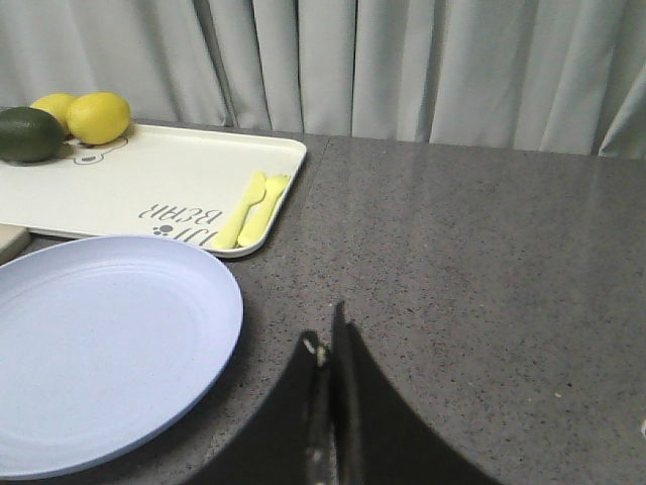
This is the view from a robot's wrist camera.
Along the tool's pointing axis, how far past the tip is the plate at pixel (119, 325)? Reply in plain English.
250 millimetres more.
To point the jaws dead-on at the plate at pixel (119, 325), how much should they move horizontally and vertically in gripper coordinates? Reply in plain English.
Go 165 millimetres left and 141 millimetres down.
